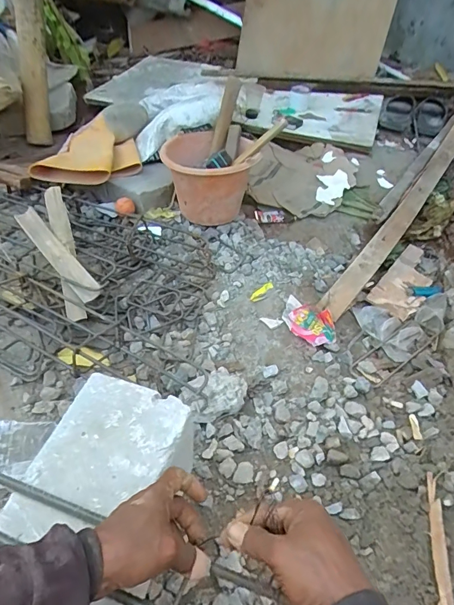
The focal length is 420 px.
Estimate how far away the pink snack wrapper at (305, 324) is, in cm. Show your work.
Opposite edges: (282, 313), (335, 336)
Actual span ≈ 12.6 cm
Span in the image = sqrt((335 - 282)^2 + (336 - 313)^2) = 58 px
Depth = focal length * actual span / span in the image = 420 * 12.6 / 58 = 91.2 cm
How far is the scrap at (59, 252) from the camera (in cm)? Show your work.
Opposite edges: (21, 214), (95, 299)
Actual span ≈ 24.6 cm
Span in the image = sqrt((95 - 21)^2 + (299 - 214)^2) = 113 px
Depth = focal length * actual span / span in the image = 420 * 24.6 / 113 = 91.4 cm
